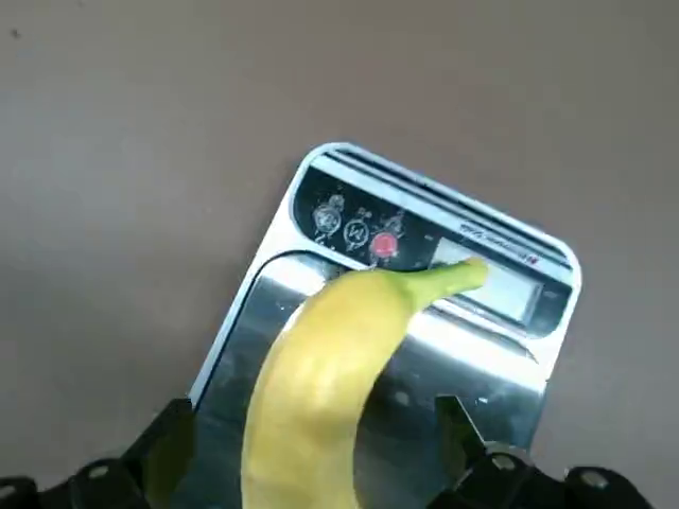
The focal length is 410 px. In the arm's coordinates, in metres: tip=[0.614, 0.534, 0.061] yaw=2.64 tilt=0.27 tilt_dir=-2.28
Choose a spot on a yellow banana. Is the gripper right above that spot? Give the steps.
Yellow banana: pixel (330, 372)
Spot straight below the gripper: (318, 400)
Offset right in the image ≈ 0.004 m
Offset up in the image ≈ 0.013 m
Image right, in the arm's axes = (cos(yaw), sin(yaw)) = (cos(2.64), sin(2.64)) = (-0.877, 0.481)
Image up, in the arm's axes = (-sin(yaw), cos(yaw)) = (-0.481, -0.877)
Move = offset right * image right + offset up * image up = 0.004 * (-0.877, 0.481) + 0.013 * (-0.481, -0.877) = (-0.010, -0.009) m
Goal = tip + move = (0.614, 0.534) + (-0.010, -0.009) = (0.604, 0.525) m
Length of the move = sqrt((-0.010)^2 + (-0.009)^2) = 0.013 m
Lined up (within 0.02 m)? 0.013 < 0.02, so yes
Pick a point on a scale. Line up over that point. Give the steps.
Scale: pixel (446, 255)
Spot straight below the gripper: (318, 400)
Offset right in the image ≈ 0.062 m
Offset up in the image ≈ 0.060 m
Image right, in the arm's axes = (cos(yaw), sin(yaw)) = (cos(2.64), sin(2.64)) = (-0.877, 0.481)
Image up, in the arm's axes = (-sin(yaw), cos(yaw)) = (-0.481, -0.877)
Move = offset right * image right + offset up * image up = 0.062 * (-0.877, 0.481) + 0.060 * (-0.481, -0.877) = (-0.083, -0.023) m
Goal = tip + move = (0.614, 0.534) + (-0.083, -0.023) = (0.531, 0.511) m
Length of the move = sqrt((-0.083)^2 + (-0.023)^2) = 0.086 m
Lined up to begin with (within 0.02 m)? 0.086 >= 0.02, so no
